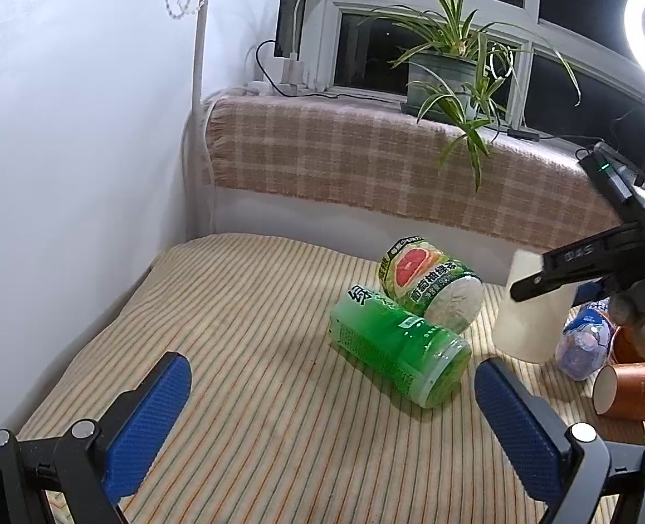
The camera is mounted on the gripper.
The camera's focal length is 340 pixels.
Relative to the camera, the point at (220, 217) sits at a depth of 521mm.
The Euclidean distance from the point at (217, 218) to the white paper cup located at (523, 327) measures 448mm.
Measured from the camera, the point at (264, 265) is 424mm away.
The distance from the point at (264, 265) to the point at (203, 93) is 276mm.
